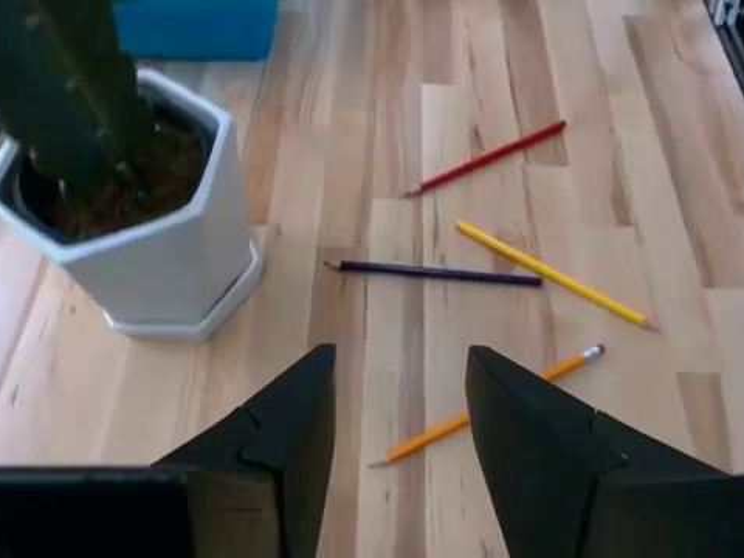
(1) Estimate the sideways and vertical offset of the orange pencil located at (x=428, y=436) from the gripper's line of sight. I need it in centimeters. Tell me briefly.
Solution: Slide 3.3 cm right and 16.3 cm down.
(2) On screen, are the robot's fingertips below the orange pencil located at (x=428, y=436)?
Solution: Nope.
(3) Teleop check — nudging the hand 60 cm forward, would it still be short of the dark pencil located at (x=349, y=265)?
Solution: nope
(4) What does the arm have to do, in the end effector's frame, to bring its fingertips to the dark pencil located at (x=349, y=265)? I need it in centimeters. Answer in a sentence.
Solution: Move the gripper 2.3 cm left, 7.0 cm down and 29.2 cm forward.
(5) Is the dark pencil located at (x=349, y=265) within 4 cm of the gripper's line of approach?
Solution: nope
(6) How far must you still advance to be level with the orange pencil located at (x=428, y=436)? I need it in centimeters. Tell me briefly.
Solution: 19.4 cm along the approach axis.
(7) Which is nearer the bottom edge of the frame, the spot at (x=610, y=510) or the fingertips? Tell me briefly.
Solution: The spot at (x=610, y=510) is nearer the bottom of the frame than the fingertips.
